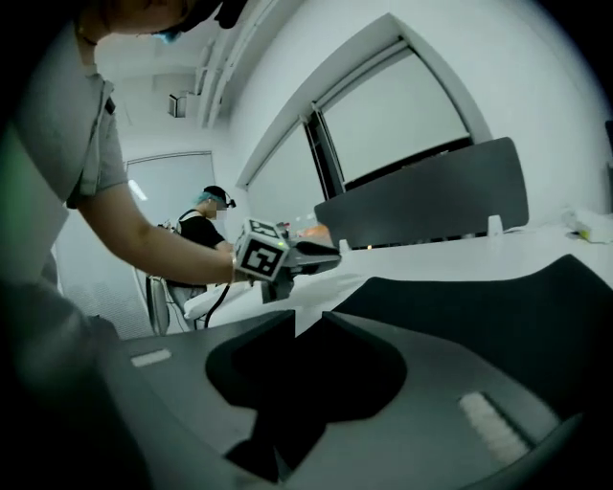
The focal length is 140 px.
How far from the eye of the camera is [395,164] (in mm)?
597

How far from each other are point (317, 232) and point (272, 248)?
363mm

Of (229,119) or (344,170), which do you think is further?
(229,119)

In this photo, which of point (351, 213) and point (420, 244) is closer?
point (420, 244)

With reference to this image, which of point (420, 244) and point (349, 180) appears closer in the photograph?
point (420, 244)

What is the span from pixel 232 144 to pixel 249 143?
2.220 ft

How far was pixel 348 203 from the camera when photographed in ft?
1.882

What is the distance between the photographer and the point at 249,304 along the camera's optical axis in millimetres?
352

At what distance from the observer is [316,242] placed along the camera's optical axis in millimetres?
316

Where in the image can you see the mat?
[508, 316]

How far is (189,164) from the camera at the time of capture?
1375 mm

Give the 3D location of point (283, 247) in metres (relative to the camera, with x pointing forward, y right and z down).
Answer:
(0.208, -0.037, 0.008)

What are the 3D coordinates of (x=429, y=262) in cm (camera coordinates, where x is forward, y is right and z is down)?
(28.0, 28.4, 5.0)

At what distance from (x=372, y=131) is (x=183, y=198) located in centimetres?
195.8

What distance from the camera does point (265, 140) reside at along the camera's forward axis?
1070mm

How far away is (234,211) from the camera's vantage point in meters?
1.694

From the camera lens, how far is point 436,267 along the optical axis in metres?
0.249

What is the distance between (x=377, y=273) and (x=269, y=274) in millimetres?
251
